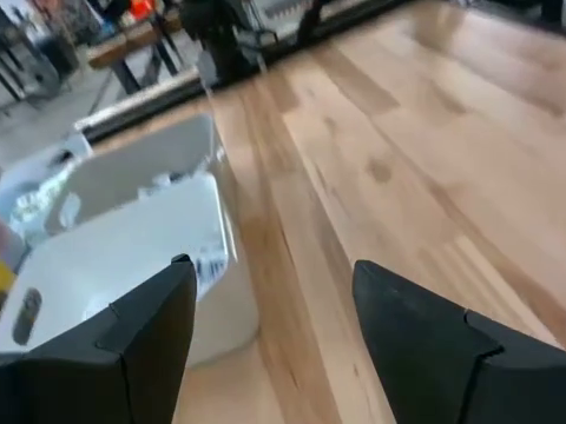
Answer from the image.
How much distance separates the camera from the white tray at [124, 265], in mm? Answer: 375 millimeters.
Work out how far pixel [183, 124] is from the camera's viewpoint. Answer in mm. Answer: 447 millimeters.
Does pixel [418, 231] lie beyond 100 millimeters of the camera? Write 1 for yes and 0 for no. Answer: 1
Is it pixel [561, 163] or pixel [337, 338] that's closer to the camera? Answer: Pixel [337, 338].
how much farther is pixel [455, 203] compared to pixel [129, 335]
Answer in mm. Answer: 264 millimeters.
